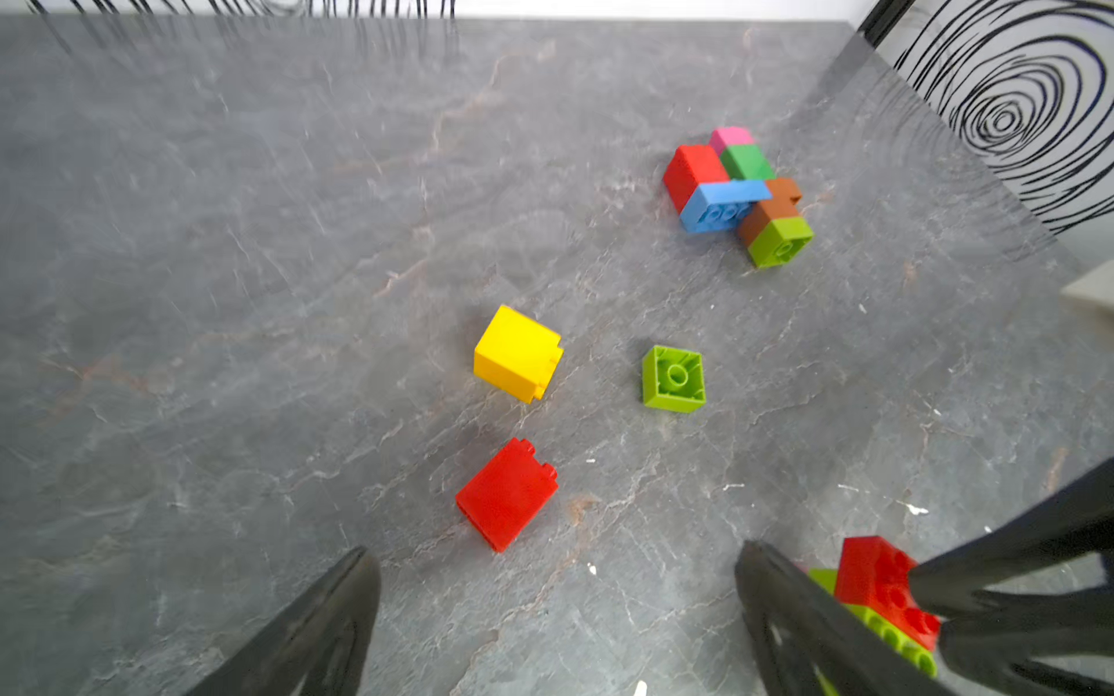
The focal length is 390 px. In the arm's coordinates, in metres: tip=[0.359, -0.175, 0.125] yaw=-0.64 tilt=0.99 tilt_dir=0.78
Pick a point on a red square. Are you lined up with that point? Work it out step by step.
Red square: pixel (512, 486)
Where the gripper would land, going straight down: (499, 574)
Error right in the image ~ 0.000 m
Error up in the image ~ 0.034 m
Image right, in the arm's axes = (cos(yaw), sin(yaw)) = (cos(-0.64), sin(-0.64)) = (0.802, -0.597)
Image up, in the arm's axes = (-sin(yaw), cos(yaw)) = (0.597, 0.802)
Move = error right * image right + error up * image up = 0.000 * (0.802, -0.597) + 0.034 * (0.597, 0.802) = (0.020, 0.027) m
Goal = tip + move = (0.359, -0.175) + (0.020, 0.027) = (0.379, -0.148) m
Distance to move = sqrt(0.020**2 + 0.027**2) = 0.034 m
Lined up (within 0.02 m)? 0.034 >= 0.02, so no
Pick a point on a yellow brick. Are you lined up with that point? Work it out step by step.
Yellow brick: pixel (520, 354)
Where the gripper would land, going straight down: (499, 574)
Error right in the image ~ 0.001 m
Error up in the image ~ 0.099 m
Image right, in the arm's axes = (cos(yaw), sin(yaw)) = (cos(-0.64), sin(-0.64)) = (0.802, -0.597)
Image up, in the arm's axes = (-sin(yaw), cos(yaw)) = (0.597, 0.802)
Move = error right * image right + error up * image up = 0.001 * (0.802, -0.597) + 0.099 * (0.597, 0.802) = (0.060, 0.079) m
Goal = tip + move = (0.359, -0.175) + (0.060, 0.079) = (0.419, -0.096) m
Distance to move = sqrt(0.060**2 + 0.079**2) = 0.099 m
Lined up (within 0.02 m)? 0.099 >= 0.02, so no
